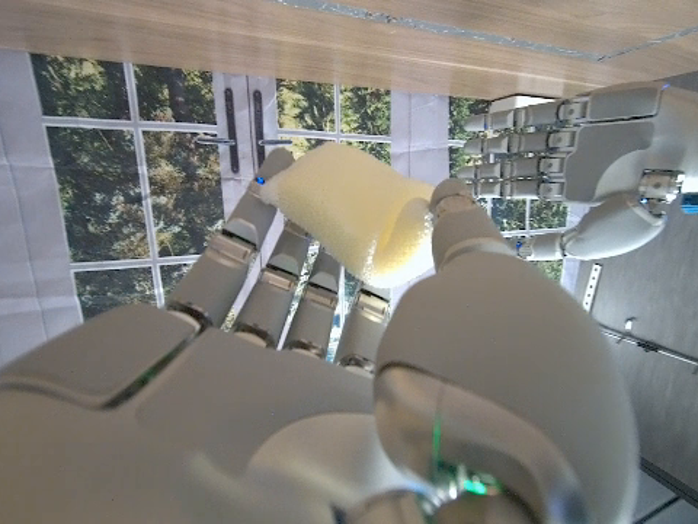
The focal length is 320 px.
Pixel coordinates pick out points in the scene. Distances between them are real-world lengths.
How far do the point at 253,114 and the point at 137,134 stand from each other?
7.34 inches

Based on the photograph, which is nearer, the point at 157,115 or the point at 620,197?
the point at 620,197

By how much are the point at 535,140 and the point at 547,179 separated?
0.120ft

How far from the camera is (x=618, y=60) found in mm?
501

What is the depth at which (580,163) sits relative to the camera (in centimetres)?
28.2

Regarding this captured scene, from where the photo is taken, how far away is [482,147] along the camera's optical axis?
36.5 centimetres

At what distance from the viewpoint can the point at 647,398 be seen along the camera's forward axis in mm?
1629

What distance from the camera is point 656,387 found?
159.2 centimetres

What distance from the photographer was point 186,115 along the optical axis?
0.545 metres

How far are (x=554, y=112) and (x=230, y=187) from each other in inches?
19.23

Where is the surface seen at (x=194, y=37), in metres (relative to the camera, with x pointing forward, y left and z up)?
(0.415, 0.194, 0.260)

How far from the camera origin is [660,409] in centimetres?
158.7

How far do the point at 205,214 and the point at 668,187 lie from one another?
1.947 ft

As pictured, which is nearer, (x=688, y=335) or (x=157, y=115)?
(x=157, y=115)

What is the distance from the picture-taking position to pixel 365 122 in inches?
25.90

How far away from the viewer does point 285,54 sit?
0.471 meters

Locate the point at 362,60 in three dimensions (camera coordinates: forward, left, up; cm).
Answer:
(49.7, -2.1, 27.9)

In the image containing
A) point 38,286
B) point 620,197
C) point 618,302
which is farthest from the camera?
point 618,302

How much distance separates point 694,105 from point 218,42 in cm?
48.9

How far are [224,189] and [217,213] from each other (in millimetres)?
40

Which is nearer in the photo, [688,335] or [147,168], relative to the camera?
[147,168]

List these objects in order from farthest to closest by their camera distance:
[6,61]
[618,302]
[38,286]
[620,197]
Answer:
[618,302], [38,286], [6,61], [620,197]

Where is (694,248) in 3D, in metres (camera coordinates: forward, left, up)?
(1.421, -1.523, 0.055)
